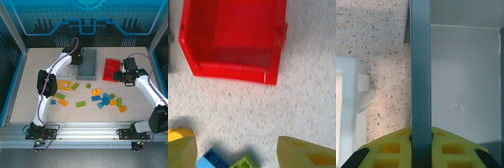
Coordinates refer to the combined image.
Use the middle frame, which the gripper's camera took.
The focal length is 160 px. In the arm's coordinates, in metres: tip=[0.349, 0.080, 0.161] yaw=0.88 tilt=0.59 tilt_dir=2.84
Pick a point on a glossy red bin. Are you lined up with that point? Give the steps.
Glossy red bin: pixel (233, 25)
Where the gripper would land: (261, 115)
Gap right in the image: about -0.039 m
Gap up in the image: about 0.142 m
Image right, in the arm's axes = (cos(yaw), sin(yaw)) = (cos(0.88), sin(0.88)) = (0.637, 0.771)
Image up, in the arm's axes = (-sin(yaw), cos(yaw)) = (-0.771, 0.637)
Move = gap right * image right + gap up * image up = -0.039 * (0.637, 0.771) + 0.142 * (-0.771, 0.637) = (-0.134, 0.060) m
Target = tip + move = (0.349, 0.080) + (-0.134, 0.060) = (0.215, 0.140) m
Distance to move = sqrt((-0.134)^2 + 0.060^2) = 0.147 m
Lined up (within 0.02 m)? 0.147 >= 0.02, so no
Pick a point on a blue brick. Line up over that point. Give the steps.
Blue brick: pixel (212, 165)
Where the gripper would land: (261, 115)
Gap right in the image: about -0.065 m
Gap up in the image: about -0.067 m
Image right, in the arm's axes = (cos(yaw), sin(yaw)) = (cos(0.88), sin(0.88)) = (0.637, 0.771)
Image up, in the arm's axes = (-sin(yaw), cos(yaw)) = (-0.771, 0.637)
Move = gap right * image right + gap up * image up = -0.065 * (0.637, 0.771) + (-0.067) * (-0.771, 0.637) = (0.010, -0.093) m
Target = tip + move = (0.349, 0.080) + (0.010, -0.093) = (0.359, -0.013) m
Distance to move = sqrt(0.010^2 + (-0.093)^2) = 0.094 m
Lined up already (within 0.02 m)? 0.094 >= 0.02, so no
